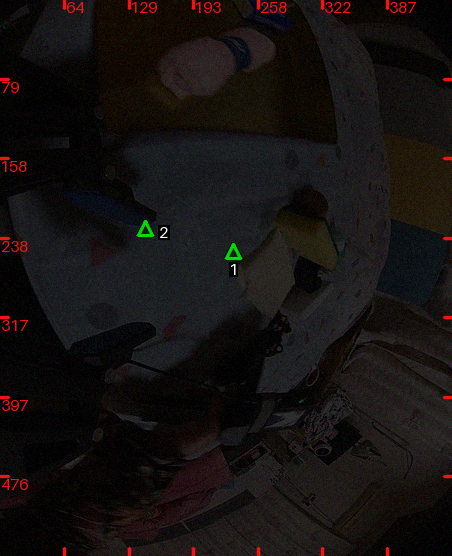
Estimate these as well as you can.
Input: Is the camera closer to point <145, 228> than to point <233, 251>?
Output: Yes.
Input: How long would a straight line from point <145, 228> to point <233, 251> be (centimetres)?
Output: 11 centimetres.
